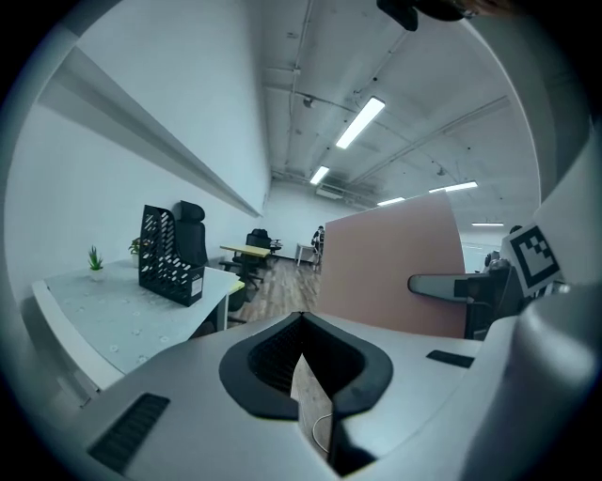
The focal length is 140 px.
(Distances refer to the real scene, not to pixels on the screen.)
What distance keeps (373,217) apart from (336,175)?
4.76 m

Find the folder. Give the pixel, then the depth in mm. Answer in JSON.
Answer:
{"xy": [390, 268], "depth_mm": 193}

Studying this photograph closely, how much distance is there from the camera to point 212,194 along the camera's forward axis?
1.49m

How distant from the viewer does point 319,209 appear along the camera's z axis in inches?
215.45

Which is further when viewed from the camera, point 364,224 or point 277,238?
point 277,238

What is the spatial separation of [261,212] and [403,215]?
187.30 inches

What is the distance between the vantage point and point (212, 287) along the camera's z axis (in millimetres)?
583

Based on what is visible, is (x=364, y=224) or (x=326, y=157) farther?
(x=326, y=157)

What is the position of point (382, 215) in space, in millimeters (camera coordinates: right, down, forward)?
(142, -46, 224)

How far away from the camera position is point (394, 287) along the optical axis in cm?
18.2

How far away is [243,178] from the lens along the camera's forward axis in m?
1.99

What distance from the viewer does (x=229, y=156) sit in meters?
1.35

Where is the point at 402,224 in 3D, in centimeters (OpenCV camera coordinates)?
(15.9, -2.8, 19.4)

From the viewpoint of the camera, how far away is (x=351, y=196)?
5.26 meters

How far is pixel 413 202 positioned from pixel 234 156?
1.89 metres

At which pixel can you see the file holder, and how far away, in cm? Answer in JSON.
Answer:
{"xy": [168, 258], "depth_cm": 44.6}

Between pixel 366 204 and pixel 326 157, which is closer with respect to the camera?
pixel 326 157

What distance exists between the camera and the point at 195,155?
0.79 meters

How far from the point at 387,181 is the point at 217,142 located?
15.412ft
